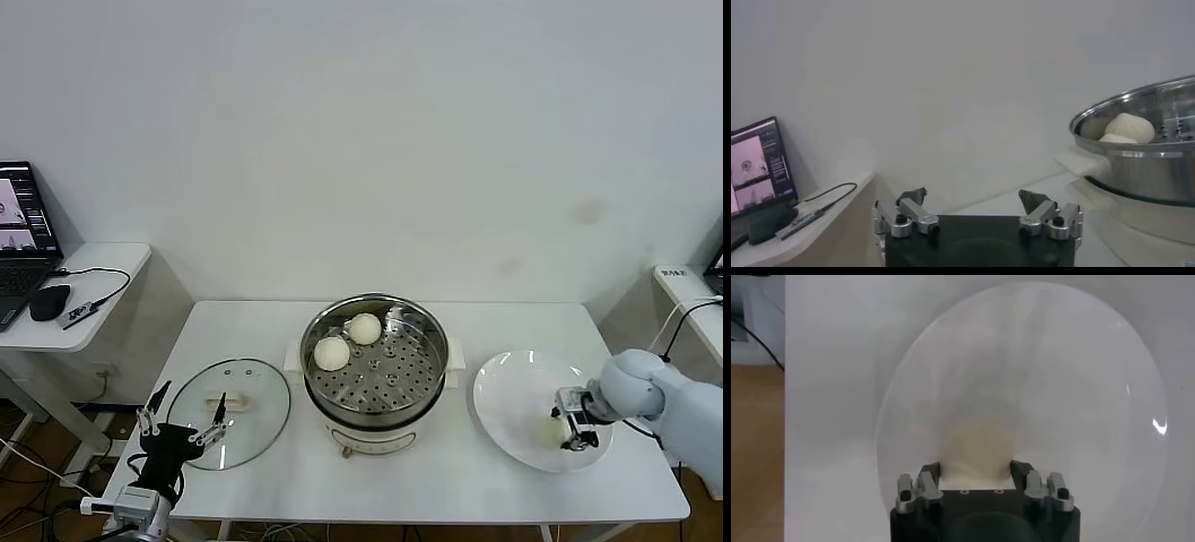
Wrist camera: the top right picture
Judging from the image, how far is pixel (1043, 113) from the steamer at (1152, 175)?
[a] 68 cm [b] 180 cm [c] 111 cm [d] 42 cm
d
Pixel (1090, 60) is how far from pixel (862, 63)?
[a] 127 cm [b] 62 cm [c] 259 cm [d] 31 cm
b
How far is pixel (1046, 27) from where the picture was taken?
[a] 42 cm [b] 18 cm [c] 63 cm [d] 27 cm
c
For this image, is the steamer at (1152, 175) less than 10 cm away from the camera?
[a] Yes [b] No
b
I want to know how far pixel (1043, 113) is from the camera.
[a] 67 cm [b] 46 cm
a
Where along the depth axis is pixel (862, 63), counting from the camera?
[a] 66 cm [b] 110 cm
a
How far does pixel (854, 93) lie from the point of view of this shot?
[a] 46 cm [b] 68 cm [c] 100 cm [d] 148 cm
b
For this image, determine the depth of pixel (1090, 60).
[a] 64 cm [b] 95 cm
a
